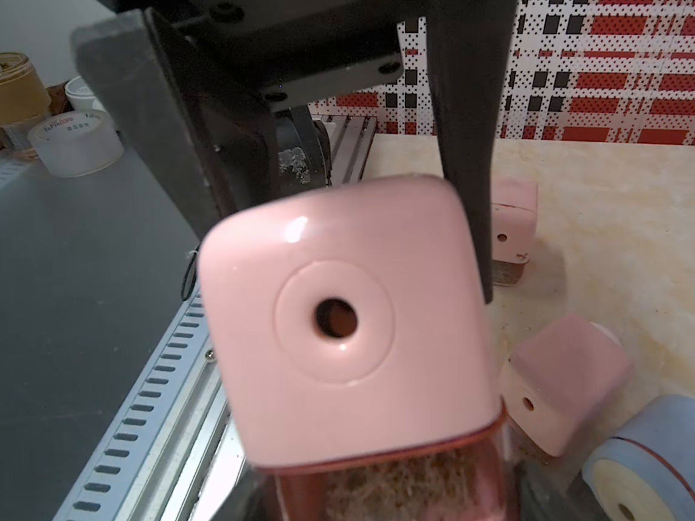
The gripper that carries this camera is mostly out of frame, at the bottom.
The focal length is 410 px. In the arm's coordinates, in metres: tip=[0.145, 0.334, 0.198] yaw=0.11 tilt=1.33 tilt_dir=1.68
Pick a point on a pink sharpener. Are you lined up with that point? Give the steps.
Pink sharpener: pixel (568, 366)
Spot straight below the gripper: (390, 498)
Gap right in the image ≈ 0.108 m
Gap up in the image ≈ 0.115 m
Image right, in the arm's axes = (cos(yaw), sin(yaw)) = (cos(0.11), sin(0.11)) = (0.994, 0.110)
Image up, in the arm's axes = (-sin(yaw), cos(yaw)) = (-0.110, 0.994)
Move = gap right * image right + gap up * image up = 0.108 * (0.994, 0.110) + 0.115 * (-0.110, 0.994) = (0.095, 0.126) m
Target = tip + move = (0.145, 0.334) + (0.095, 0.126) = (0.240, 0.460) m
Length of the move = sqrt(0.095^2 + 0.126^2) = 0.158 m
Lined up (within 0.02 m)? 0.158 >= 0.02, so no
